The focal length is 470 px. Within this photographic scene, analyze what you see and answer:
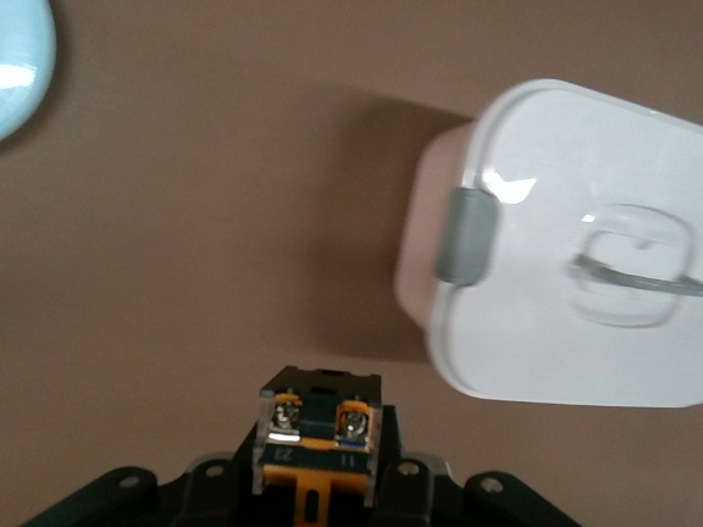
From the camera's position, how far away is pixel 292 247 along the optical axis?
1.466 feet

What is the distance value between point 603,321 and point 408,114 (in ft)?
0.831

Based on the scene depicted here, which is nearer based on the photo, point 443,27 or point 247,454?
point 247,454

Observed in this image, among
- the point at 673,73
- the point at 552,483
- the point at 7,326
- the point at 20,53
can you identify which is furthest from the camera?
the point at 552,483

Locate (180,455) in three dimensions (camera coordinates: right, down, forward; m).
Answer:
(-0.165, 0.185, 0.453)

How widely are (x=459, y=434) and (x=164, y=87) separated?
46.9cm

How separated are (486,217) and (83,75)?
1.079 ft

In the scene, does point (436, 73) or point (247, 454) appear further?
point (436, 73)

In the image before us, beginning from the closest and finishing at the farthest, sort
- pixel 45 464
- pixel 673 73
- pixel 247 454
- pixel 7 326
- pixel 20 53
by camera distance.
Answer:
pixel 247 454, pixel 20 53, pixel 7 326, pixel 45 464, pixel 673 73

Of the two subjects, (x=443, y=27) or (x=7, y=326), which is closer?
(x=7, y=326)

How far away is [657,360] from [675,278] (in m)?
0.072

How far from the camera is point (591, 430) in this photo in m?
0.603

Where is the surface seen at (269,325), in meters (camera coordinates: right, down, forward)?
(-0.079, 0.059, 0.455)

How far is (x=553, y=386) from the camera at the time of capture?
0.370 m

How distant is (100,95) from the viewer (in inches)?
14.95

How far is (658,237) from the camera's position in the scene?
37.4 centimetres

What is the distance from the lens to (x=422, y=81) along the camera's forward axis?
1.486 ft

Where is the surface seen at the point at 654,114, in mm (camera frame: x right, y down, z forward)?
(229, -113, 353)

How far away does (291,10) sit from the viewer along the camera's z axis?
40.8 centimetres

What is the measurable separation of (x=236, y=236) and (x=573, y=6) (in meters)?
0.412

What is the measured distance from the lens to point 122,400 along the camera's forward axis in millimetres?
428

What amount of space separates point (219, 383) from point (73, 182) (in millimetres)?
217

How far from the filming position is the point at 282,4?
40.6 centimetres
